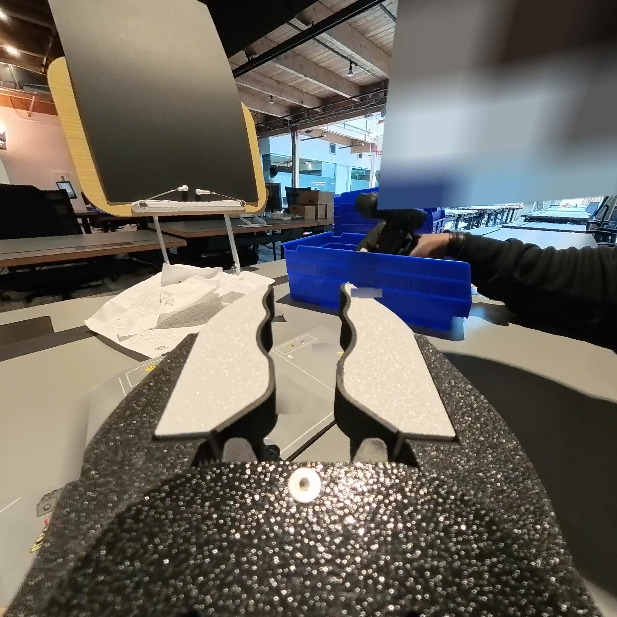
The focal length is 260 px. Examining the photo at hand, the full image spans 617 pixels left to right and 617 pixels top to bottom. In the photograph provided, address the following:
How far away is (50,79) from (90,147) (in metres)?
0.094

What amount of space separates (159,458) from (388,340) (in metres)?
0.072

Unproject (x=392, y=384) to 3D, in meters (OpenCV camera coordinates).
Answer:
(0.024, 0.022, 0.074)

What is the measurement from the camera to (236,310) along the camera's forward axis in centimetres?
10.5

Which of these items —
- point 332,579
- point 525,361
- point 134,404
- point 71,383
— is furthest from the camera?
point 525,361

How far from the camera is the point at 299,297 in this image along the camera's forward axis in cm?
47.2

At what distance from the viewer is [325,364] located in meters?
0.287

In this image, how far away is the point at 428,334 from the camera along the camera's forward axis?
366 millimetres

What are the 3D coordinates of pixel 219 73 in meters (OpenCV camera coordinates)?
(-0.187, -0.492, 0.543)

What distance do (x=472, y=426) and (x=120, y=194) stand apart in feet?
1.867

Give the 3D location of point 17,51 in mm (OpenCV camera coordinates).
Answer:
(-4543, -4006, 4042)

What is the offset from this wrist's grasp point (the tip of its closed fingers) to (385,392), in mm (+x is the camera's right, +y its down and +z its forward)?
(22, 34, -71)

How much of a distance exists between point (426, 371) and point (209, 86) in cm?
69.2

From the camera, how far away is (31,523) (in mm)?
140

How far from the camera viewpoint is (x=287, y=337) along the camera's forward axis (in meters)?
0.351

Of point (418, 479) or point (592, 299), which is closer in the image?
point (418, 479)

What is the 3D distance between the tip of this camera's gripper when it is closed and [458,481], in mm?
106

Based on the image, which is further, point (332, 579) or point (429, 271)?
point (429, 271)

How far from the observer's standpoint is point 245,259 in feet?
7.562

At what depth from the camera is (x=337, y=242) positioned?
0.603 meters

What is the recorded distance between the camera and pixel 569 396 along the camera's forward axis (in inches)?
9.96

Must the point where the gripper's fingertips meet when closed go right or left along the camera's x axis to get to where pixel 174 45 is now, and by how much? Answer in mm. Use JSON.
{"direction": "left", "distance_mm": 257}

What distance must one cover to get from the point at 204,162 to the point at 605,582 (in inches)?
26.93

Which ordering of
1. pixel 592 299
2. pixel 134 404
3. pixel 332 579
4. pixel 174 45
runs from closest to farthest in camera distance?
pixel 332 579
pixel 134 404
pixel 592 299
pixel 174 45

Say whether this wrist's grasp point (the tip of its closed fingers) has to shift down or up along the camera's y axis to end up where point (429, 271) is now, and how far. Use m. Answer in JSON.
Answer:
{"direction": "up", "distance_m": 0.039}

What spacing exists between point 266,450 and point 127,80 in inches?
24.51
